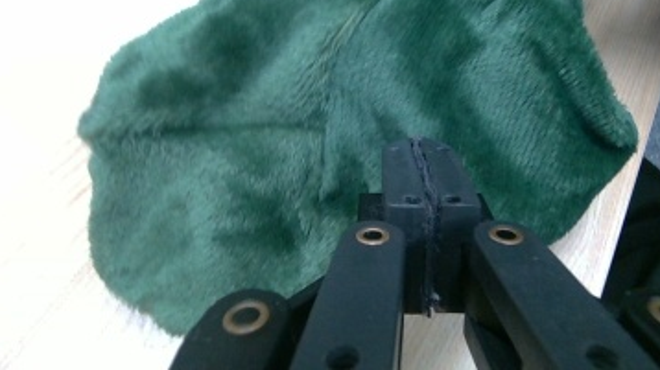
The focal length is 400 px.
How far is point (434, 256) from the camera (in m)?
0.08
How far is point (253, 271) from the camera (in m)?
0.10
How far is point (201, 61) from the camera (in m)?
0.12
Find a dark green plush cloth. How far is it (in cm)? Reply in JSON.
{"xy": [365, 43], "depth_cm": 12.7}
